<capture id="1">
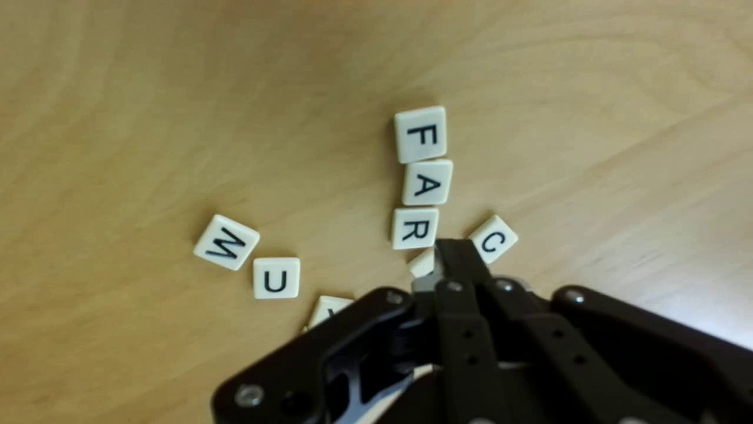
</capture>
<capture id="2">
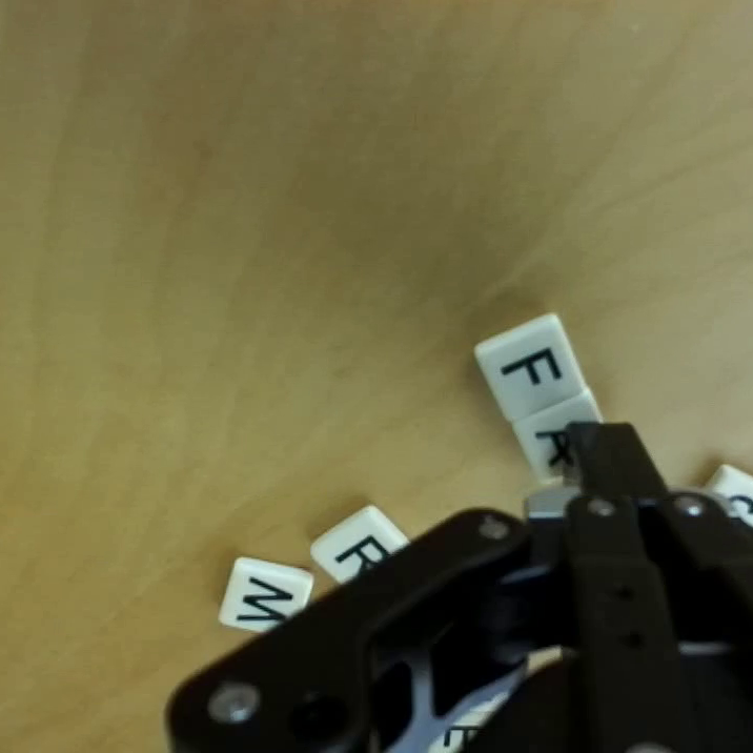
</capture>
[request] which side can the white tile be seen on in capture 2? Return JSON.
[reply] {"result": "right"}
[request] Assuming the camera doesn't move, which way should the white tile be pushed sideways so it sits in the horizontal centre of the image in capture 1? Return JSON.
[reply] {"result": "right"}
